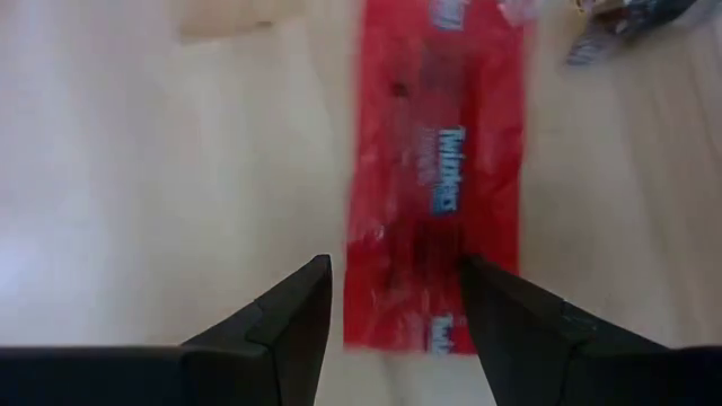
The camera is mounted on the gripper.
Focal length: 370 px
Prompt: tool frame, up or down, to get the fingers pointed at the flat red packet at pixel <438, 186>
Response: up

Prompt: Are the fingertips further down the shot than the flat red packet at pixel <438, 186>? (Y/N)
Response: Y

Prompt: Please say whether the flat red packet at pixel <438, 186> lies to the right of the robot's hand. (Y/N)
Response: Y

